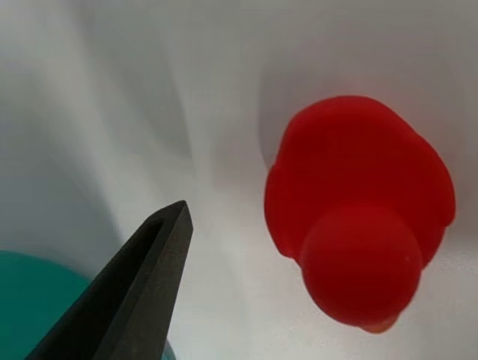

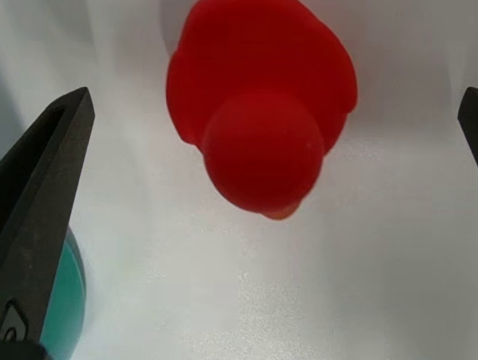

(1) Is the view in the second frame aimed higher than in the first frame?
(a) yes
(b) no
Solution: b
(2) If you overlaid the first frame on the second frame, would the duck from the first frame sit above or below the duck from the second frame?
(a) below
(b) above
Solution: a
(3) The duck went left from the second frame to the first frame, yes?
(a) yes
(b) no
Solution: b
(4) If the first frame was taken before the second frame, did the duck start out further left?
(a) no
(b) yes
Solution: a
